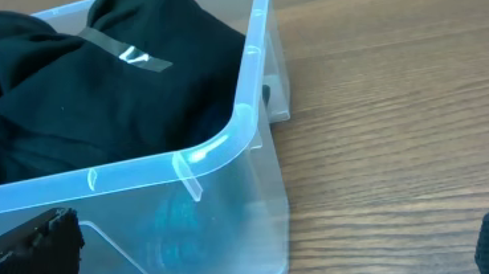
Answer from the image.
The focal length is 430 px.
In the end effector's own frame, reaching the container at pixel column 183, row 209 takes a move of 4.6 cm left, 7.3 cm down and 8.9 cm forward.
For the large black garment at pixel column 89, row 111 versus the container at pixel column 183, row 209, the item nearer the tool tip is the container.
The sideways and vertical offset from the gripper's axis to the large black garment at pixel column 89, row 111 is 11.3 cm left and 5.3 cm down.
